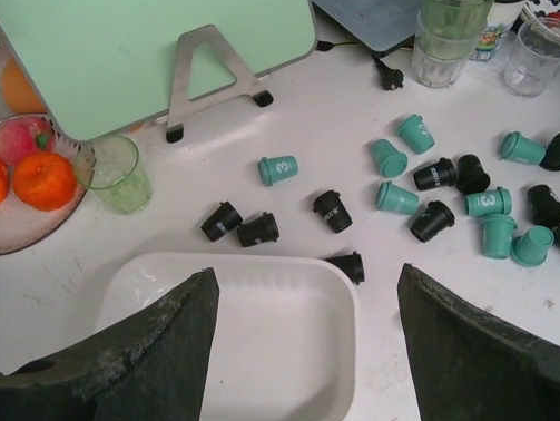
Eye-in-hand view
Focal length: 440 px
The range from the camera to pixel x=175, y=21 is 51 centimeters.
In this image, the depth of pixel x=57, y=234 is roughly 53 centimeters.
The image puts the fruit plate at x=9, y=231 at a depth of 53 centimeters.
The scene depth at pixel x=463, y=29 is 50 centimeters.
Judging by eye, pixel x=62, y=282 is 50 centimeters from the camera.
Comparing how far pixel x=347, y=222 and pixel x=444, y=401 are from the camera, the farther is pixel x=347, y=222.
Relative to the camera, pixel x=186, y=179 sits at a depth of 55 centimeters.
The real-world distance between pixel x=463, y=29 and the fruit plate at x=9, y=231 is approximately 59 centimeters.
